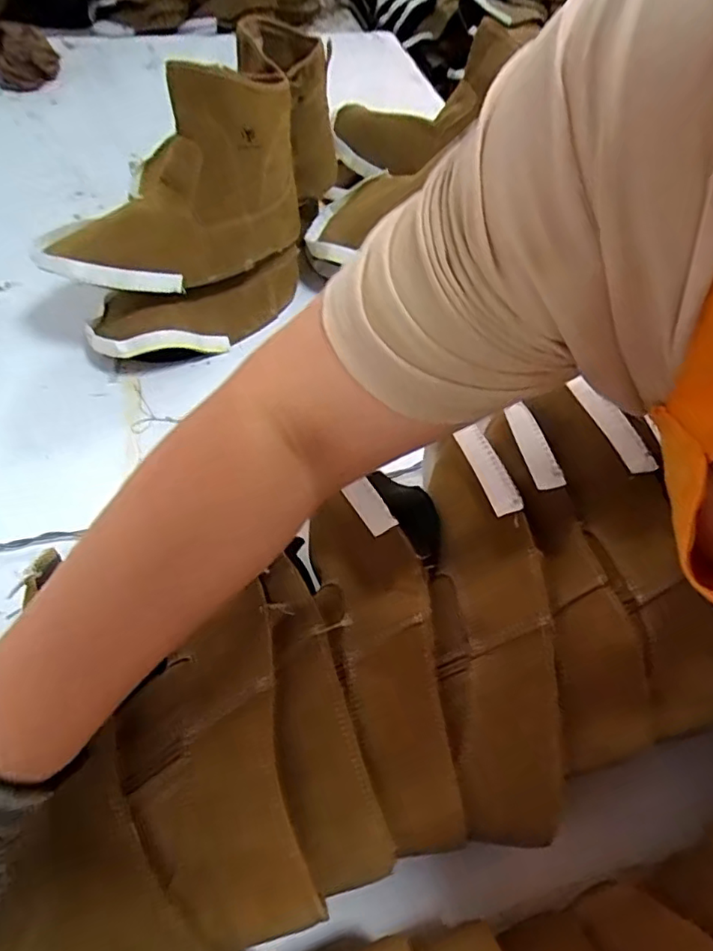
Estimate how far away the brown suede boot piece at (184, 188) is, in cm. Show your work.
Opposite edges: (47, 236), (299, 236)
Real size ≈ 25.2 cm
Size in pixels = 299 - 47 = 252 px
Focal length ≈ 580 px
Depth = focal length * real size / size in pixels = 580 * 25.2 / 252 = 58.0 cm
